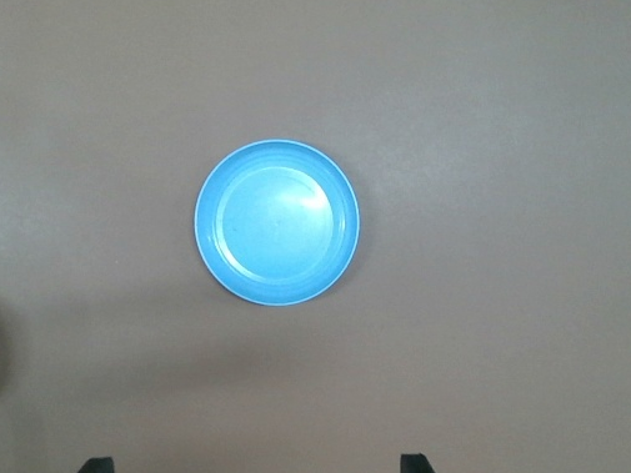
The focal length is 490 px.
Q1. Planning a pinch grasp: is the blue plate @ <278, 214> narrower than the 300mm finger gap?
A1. Yes.

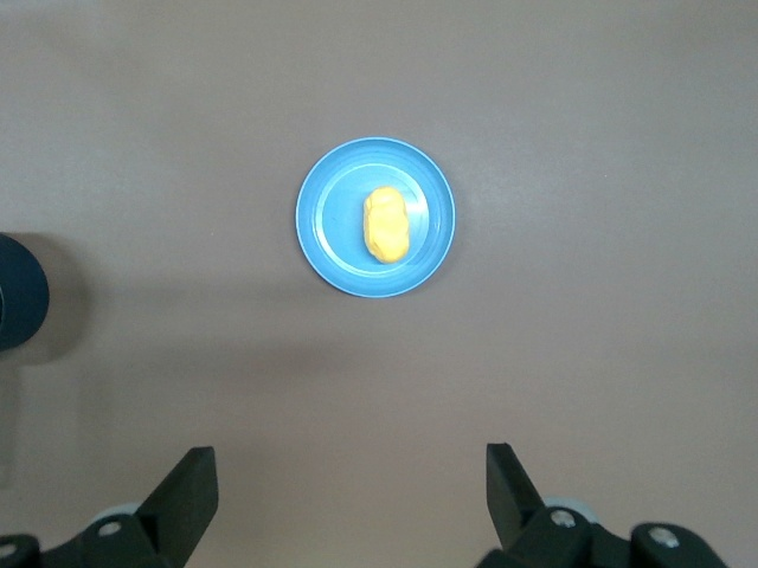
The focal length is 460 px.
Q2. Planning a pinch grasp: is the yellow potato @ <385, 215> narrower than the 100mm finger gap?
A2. Yes.

